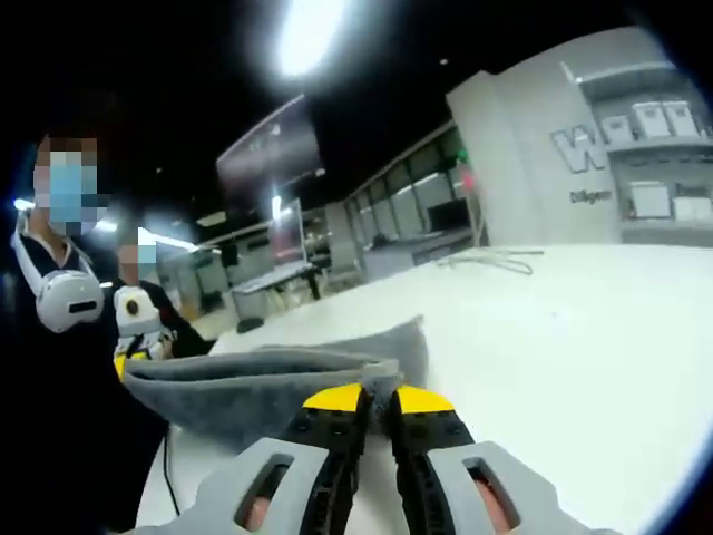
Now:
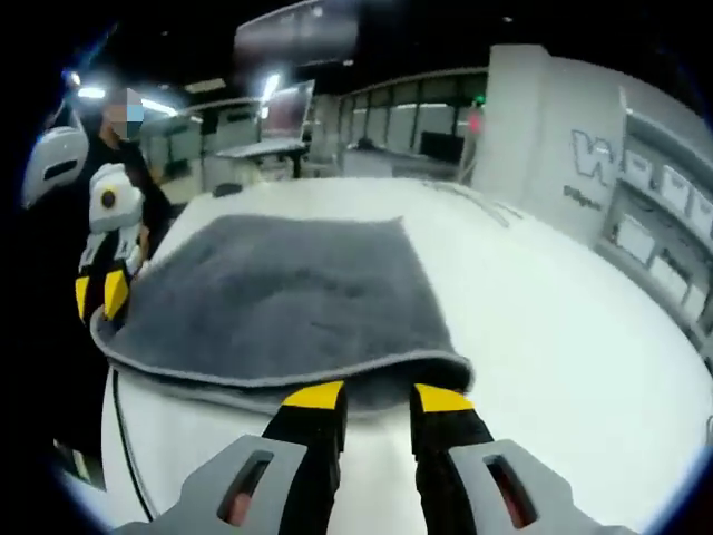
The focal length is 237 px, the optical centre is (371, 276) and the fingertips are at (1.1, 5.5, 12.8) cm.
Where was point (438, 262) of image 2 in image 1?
[451, 346]
